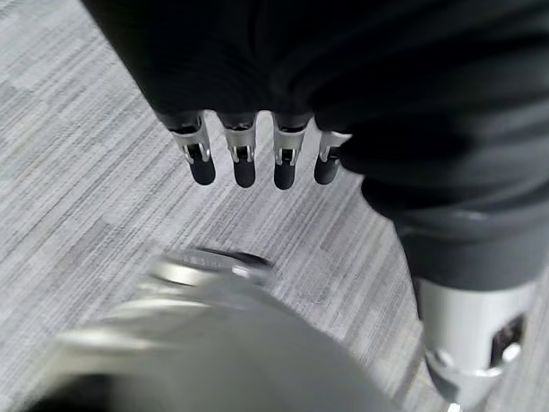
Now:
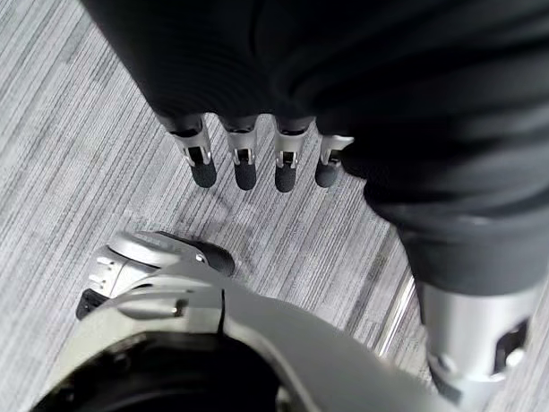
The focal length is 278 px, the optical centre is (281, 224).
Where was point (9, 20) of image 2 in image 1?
hidden
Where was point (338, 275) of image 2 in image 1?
[392, 330]
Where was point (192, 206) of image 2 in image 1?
[282, 246]
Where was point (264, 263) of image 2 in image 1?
[332, 308]
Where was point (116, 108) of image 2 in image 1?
hidden
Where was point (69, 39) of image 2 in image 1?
hidden
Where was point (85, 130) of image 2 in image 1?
hidden
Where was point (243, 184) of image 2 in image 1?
on the gripper
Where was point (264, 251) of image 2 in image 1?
[334, 296]
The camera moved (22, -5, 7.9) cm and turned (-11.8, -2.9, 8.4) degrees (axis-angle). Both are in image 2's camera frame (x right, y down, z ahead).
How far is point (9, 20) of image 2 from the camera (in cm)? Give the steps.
In image 1: hidden, so can't triangulate
Depth ≈ 48.8 cm
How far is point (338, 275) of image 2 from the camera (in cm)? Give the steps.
In image 1: (392, 330)
Lens distortion: small
Corrected for the turn = (392, 330) rotated by (11.8, 2.9, -8.4) degrees = (413, 253)
Disparity in x = 413 - 338 = 75 px
Pixels from centre = 413 - 281 = 132 px
Depth = (focal length × move right - pixels from centre × move ahead) / disparity = (278 × 22 - 132 × 7.9) / 75 = (6116 - 1042.8) / 75 = 5073.2 / 75 = 67.6 cm
